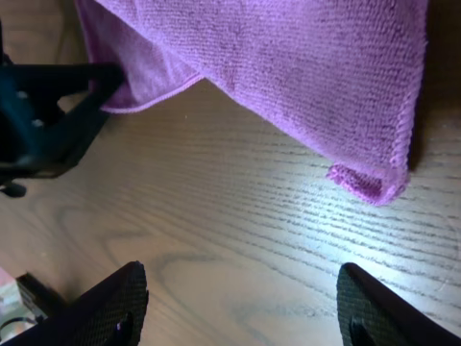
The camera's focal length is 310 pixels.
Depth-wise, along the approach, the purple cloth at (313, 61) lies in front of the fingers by 63 mm.
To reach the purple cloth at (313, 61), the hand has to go right.
